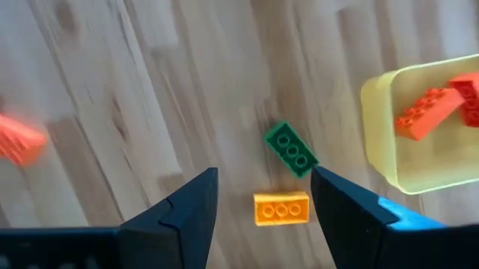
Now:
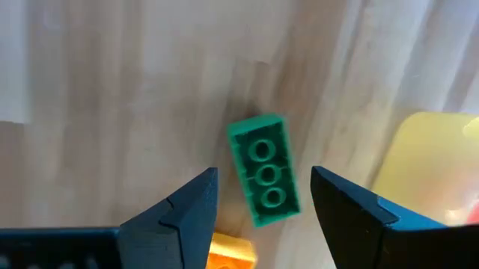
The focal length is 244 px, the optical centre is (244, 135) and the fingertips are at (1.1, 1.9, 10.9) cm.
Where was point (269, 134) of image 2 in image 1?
[284, 130]
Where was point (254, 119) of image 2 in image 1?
[274, 126]
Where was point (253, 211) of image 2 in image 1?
[293, 171]
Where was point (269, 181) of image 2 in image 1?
[294, 153]
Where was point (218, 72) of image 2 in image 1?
[248, 113]
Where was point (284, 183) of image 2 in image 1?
[303, 151]
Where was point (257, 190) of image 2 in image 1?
[290, 160]
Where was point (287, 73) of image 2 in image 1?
[280, 97]
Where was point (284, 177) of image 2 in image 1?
[302, 148]
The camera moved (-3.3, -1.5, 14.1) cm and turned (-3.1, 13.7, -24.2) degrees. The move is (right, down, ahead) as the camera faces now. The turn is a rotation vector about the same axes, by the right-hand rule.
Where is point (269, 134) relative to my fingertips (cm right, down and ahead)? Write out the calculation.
Match in image 1: (284, 130)
Lens distortion: small
Corrected for the turn = (284, 130) rotated by (3.1, -13.7, 24.2) degrees = (228, 122)
Disparity in x = 228 − 269 = -41 px
Pixels from centre = 228 − 244 = -16 px
Depth = (focal length × move right − pixels from centre × move ahead) / disparity = (244 × (-3.3) − (-16) × 14.1) / (-41) = (-805.2 − (-225.6)) / (-41) = -579.6 / (-41) = 14.1 cm
Right of the camera = (x − centre x) × depth / focal length = (269 − 244) × 14.1 / 244 = 1.4 cm
Down from the camera = (y − centre y) × depth / focal length = (134 − 135) × 14.1 / 244 = -0.1 cm
Offset = (right, down, depth) − fingertips = (1.4, -0.1, 14.1) − (1.1, 1.9, 10.9) = (0.3, -2.0, 3.2) cm
Between the fingers? no
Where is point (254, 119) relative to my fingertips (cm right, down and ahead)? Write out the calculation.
Match in image 1: (274, 126)
Lens distortion: small
Corrected for the turn = (274, 126) rotated by (3.1, -13.7, 24.2) degrees = (221, 114)
Disparity in x = 221 − 254 = -33 px
Pixels from centre = 221 − 244 = -23 px
Depth = (focal length × move right − pixels from centre × move ahead) / disparity = (244 × (-3.3) − (-23) × 14.1) / (-33) = (-805.2 − (-324.3)) / (-33) = -480.9 / (-33) = 14.6 cm
Right of the camera = (x − centre x) × depth / focal length = (254 − 244) × 14.6 / 244 = 0.6 cm
Down from the camera = (y − centre y) × depth / focal length = (119 − 135) × 14.6 / 244 = -1.0 cm
Offset = (right, down, depth) − fingertips = (0.6, -1.0, 14.6) − (1.1, 1.9, 10.9) = (-0.5, -2.9, 3.7) cm
Between the fingers? no
